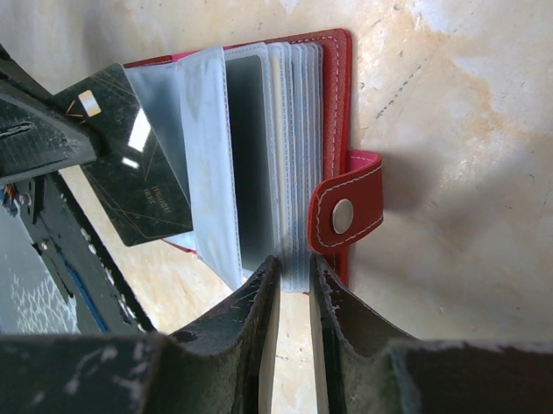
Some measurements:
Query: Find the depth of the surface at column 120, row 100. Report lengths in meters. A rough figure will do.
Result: About 0.18 m.
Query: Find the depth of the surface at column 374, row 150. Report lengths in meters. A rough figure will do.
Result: About 0.13 m.
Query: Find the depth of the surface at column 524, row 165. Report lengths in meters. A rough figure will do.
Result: About 0.10 m.
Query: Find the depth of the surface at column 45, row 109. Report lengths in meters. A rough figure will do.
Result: About 0.19 m.
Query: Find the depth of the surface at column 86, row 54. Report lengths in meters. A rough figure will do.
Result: About 0.27 m.
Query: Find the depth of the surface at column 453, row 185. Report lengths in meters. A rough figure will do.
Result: About 0.11 m.
